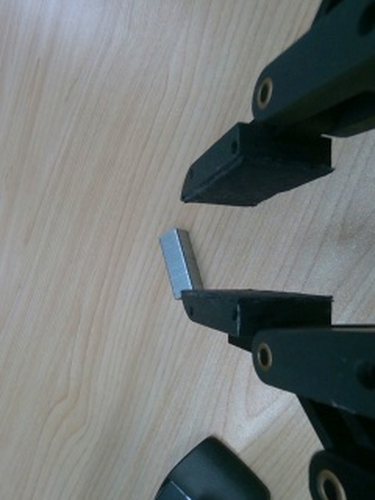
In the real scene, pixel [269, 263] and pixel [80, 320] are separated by 142 millimeters, point to point.
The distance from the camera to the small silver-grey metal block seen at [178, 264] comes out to 173 millimeters.
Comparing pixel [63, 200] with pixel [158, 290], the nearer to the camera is pixel [158, 290].
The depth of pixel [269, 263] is 155 millimeters.
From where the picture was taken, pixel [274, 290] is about 152 millimeters away.
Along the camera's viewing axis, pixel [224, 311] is 78 millimeters out.
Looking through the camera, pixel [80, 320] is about 231 millimeters away.
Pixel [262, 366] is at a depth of 68 millimeters.
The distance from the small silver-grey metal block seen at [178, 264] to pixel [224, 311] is 96 millimeters.
